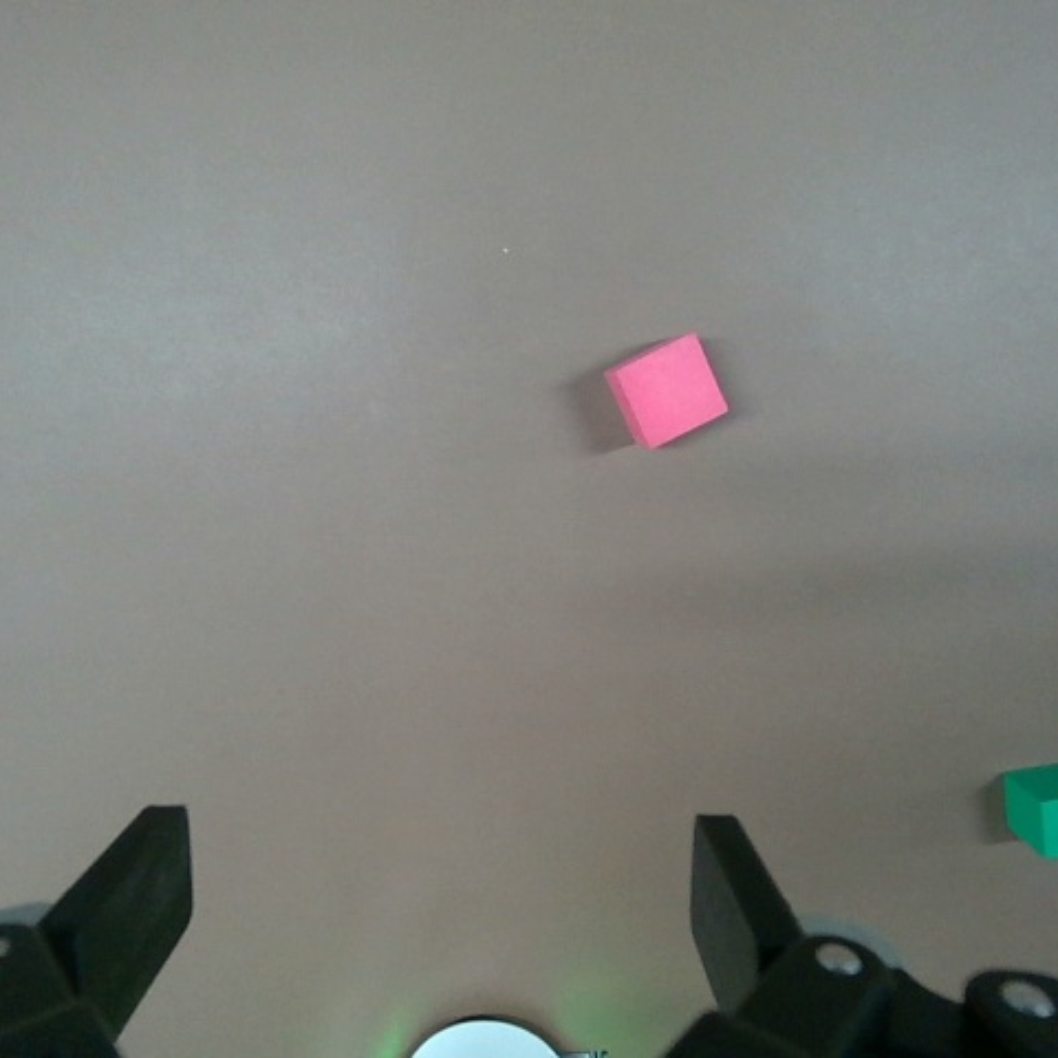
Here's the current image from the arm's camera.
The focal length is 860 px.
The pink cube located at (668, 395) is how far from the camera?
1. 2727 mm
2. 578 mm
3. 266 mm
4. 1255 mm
2

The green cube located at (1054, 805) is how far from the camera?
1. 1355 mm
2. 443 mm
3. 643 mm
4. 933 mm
3

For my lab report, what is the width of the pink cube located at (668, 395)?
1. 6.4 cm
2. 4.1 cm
1

